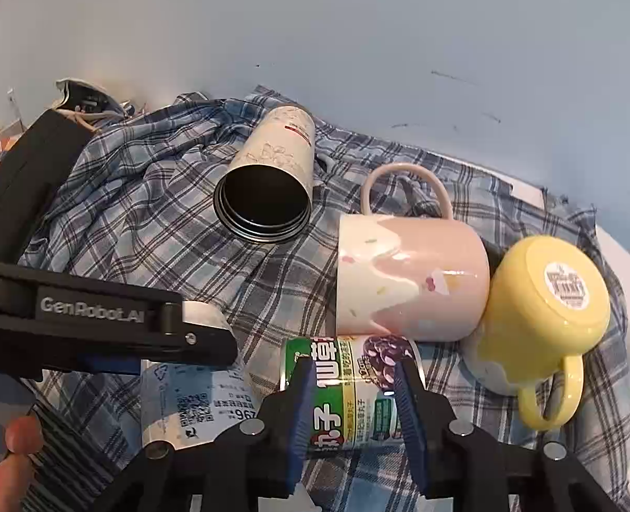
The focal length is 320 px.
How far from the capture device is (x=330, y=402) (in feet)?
0.454

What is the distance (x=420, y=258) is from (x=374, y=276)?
29mm

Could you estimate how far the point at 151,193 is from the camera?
0.344 metres

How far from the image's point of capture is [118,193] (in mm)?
366

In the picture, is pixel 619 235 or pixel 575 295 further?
pixel 619 235

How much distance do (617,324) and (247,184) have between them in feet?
1.103

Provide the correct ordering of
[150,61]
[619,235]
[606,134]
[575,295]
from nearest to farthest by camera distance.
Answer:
[575,295] < [606,134] < [619,235] < [150,61]

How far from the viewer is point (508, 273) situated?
0.159m

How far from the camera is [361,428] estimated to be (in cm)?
13.7

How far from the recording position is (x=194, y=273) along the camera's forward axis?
27.6 centimetres

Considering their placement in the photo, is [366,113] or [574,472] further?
[366,113]

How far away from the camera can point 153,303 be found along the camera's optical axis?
0.328ft

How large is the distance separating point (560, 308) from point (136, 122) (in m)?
0.515

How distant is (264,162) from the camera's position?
23.9 centimetres

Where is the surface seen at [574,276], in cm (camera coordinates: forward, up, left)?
(14.6, -0.9, -15.4)

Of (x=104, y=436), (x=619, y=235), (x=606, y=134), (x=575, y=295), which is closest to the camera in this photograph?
(x=575, y=295)

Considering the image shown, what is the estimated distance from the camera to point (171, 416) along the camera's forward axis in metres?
0.116

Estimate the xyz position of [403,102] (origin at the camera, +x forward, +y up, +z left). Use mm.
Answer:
(373, 202, -109)

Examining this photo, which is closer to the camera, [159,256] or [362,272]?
[362,272]

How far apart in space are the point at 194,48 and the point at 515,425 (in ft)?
2.039

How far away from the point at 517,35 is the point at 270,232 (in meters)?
0.350

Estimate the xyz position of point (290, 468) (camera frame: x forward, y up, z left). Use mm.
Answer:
(66, -51, 7)

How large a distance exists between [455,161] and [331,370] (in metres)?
0.355
